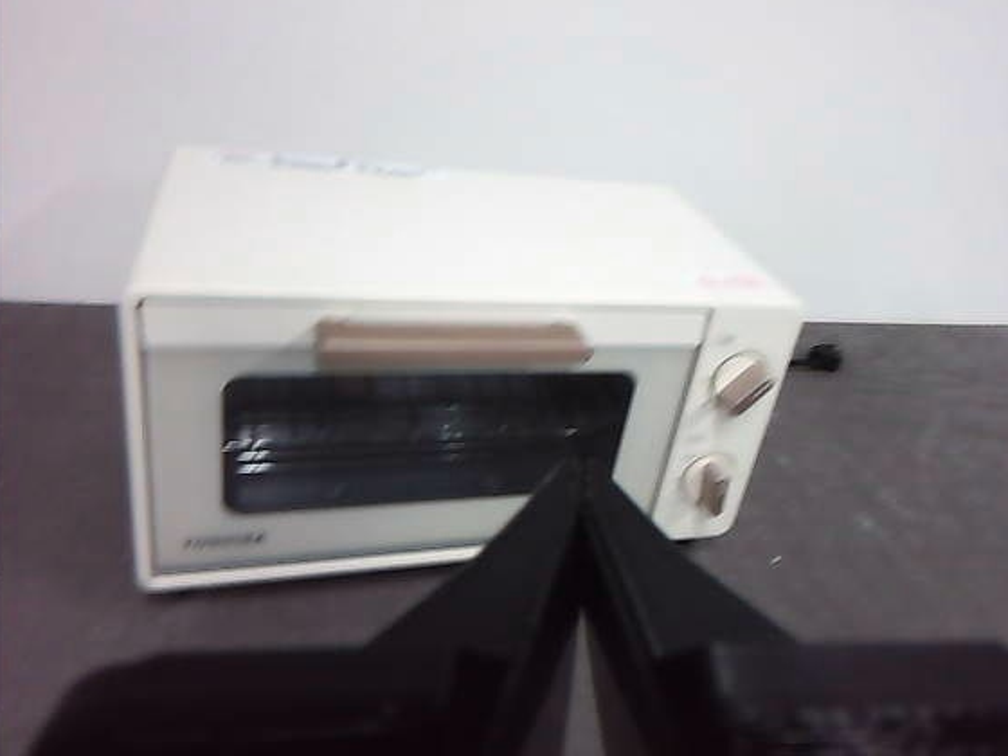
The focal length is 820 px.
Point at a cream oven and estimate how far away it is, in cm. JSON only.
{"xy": [368, 350], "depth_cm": 37.8}
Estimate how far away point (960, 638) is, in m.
0.561
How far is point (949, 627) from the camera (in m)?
0.568
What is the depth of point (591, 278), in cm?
45.9
